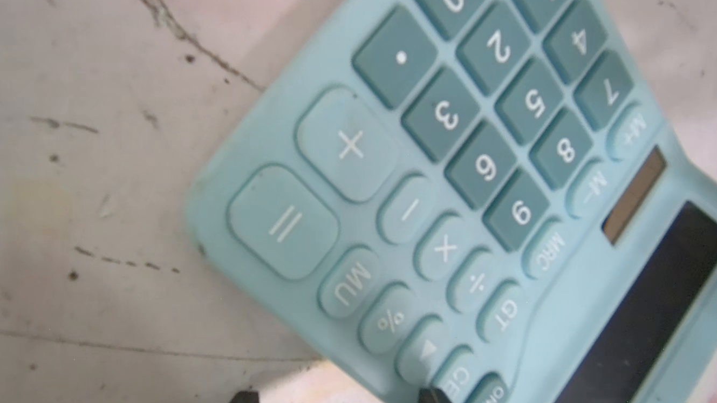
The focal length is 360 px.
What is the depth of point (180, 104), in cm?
8.0
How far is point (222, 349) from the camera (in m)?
0.095
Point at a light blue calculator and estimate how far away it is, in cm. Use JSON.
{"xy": [454, 198], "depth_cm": 9.2}
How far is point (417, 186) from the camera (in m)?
0.087
